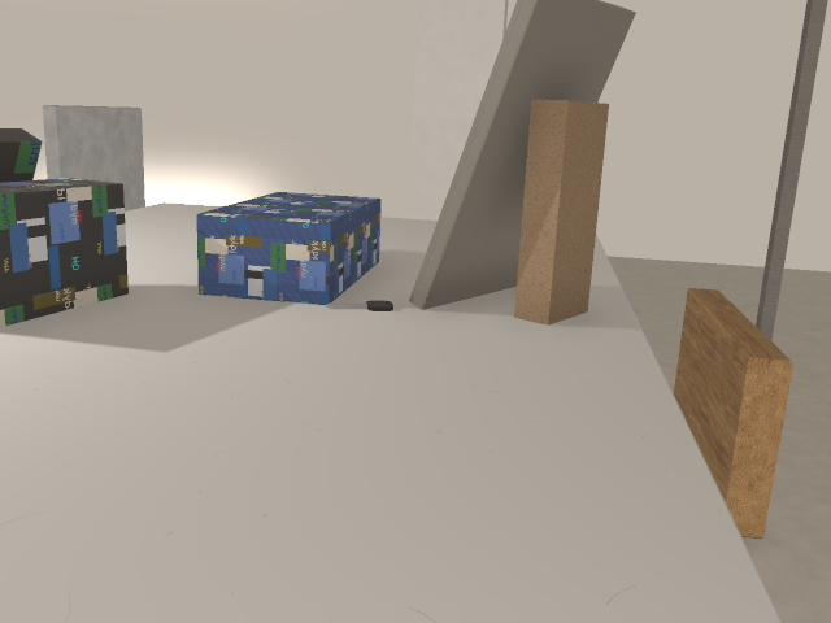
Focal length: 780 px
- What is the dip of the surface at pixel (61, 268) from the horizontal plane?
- 90°.
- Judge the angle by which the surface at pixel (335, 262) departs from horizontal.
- 90°.
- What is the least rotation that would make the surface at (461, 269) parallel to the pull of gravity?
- 20°.
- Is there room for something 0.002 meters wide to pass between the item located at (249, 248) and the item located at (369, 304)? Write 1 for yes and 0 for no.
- 1
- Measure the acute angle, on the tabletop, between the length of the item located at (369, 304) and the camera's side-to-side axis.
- 9°.
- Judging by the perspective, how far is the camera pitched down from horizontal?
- 14°.
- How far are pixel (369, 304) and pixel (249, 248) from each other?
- 0.106 meters.
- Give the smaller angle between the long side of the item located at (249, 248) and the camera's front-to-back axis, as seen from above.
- 9°.
